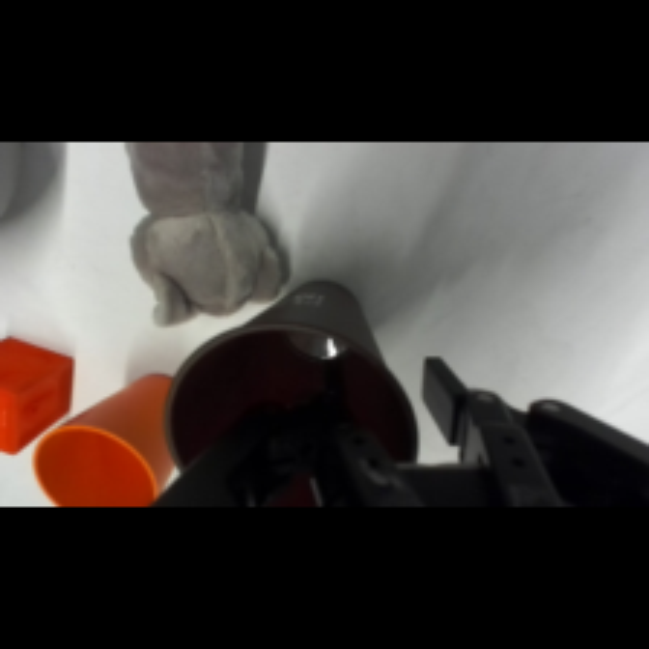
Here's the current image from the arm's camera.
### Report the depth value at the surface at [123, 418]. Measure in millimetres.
213

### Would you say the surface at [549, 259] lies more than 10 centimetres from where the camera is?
yes

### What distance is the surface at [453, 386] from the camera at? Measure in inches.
4.9

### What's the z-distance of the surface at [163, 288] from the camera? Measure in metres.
0.181

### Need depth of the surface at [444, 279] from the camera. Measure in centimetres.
23.1

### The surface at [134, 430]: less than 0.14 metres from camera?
no

